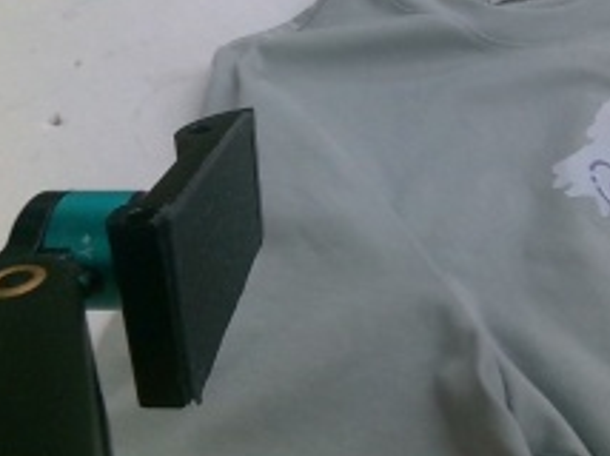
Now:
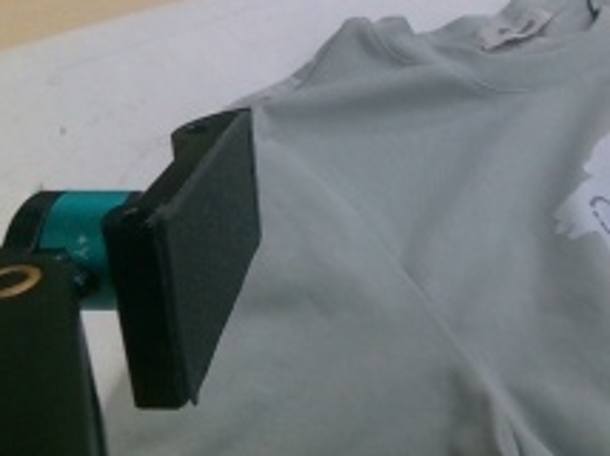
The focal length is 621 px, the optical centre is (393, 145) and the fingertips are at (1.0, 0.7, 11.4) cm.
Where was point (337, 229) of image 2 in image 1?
[330, 169]
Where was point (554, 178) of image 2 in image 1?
[554, 131]
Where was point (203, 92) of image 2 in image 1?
[216, 31]
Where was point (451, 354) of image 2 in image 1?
[439, 291]
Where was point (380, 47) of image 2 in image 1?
out of view
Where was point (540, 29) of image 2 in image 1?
out of view
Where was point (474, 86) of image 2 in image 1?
[475, 38]
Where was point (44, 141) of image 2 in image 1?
[60, 72]
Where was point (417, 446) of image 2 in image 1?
[403, 376]
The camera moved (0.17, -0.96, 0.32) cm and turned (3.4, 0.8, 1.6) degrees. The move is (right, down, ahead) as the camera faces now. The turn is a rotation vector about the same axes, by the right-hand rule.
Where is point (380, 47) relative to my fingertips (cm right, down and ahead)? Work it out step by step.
In image 1: out of view, so can't triangulate
Depth: about 30.9 cm
Right of the camera = (x - centre x) * depth / focal length = (380 - 393) * 30.9 / 621 = -0.6 cm
Down from the camera = (y - centre y) * depth / focal length = (47 - 145) * 30.9 / 621 = -4.9 cm
Offset = (right, down, depth) - fingertips = (-0.6, -4.9, 30.9) - (1.0, 0.7, 11.4) = (-1.6, -5.6, 19.5) cm
Between the fingers? no
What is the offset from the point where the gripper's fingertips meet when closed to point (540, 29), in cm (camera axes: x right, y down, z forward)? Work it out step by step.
In image 1: out of view, so can't triangulate
Depth: about 35.8 cm
Right of the camera = (x - centre x) * depth / focal length = (540 - 393) * 35.8 / 621 = 8.5 cm
Down from the camera = (y - centre y) * depth / focal length = (29 - 145) * 35.8 / 621 = -6.7 cm
Offset = (right, down, depth) - fingertips = (8.5, -6.7, 35.8) - (1.0, 0.7, 11.4) = (7.5, -7.4, 24.4) cm
Between the fingers? no
